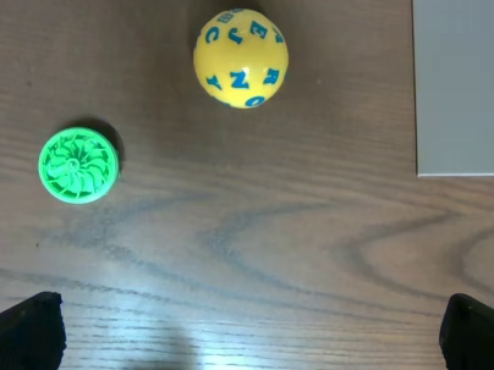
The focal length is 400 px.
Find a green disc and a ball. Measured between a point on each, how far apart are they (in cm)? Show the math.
Green disc: at (77, 161), depth: about 26.6 cm
Ball: at (240, 53), depth: about 24.7 cm
Gap across the image: about 12.8 cm
Depth gap = 26.6 - 24.7 = 1.9 cm
Straight-line distance = sqrt(gap across the image^2 + depth gap^2) = sqrt(12.8^2 + 1.9^2) = 12.9 cm
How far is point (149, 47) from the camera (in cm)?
30.0
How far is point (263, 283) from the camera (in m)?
0.31
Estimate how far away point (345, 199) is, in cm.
32.5
